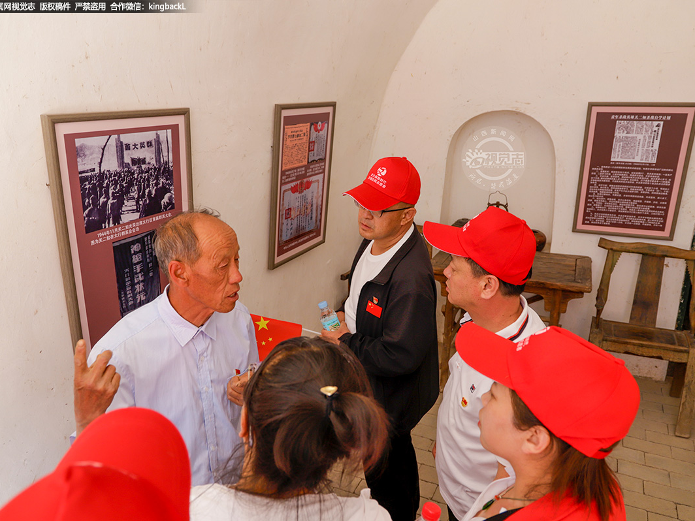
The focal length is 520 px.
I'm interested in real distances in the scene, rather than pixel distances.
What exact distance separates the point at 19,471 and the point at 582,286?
3902mm

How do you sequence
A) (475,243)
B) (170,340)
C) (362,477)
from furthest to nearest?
(362,477) → (475,243) → (170,340)

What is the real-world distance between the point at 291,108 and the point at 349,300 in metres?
1.43

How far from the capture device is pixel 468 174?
5441 mm

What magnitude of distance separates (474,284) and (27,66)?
188 cm

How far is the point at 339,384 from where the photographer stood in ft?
4.11

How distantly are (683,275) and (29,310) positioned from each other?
5.14m

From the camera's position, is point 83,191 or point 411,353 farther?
point 411,353

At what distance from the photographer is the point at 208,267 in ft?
6.32

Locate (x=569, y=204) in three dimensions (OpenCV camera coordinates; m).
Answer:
(2.13, -0.53, 4.97)

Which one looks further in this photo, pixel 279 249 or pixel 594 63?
pixel 594 63

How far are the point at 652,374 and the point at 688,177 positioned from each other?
1965 millimetres

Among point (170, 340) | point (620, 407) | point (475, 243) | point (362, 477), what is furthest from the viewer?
point (362, 477)

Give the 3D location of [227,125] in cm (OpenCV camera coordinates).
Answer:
(-68, -77, 296)

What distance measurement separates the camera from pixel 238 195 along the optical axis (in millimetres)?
3204

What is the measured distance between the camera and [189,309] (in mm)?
1959

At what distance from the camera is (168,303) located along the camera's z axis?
6.34 feet

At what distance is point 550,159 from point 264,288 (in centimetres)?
320

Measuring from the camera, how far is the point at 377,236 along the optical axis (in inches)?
109

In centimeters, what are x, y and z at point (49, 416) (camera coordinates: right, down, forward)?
(-120, 63, 211)

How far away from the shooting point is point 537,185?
527cm

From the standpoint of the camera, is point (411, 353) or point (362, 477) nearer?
point (411, 353)

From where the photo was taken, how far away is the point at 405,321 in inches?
97.1
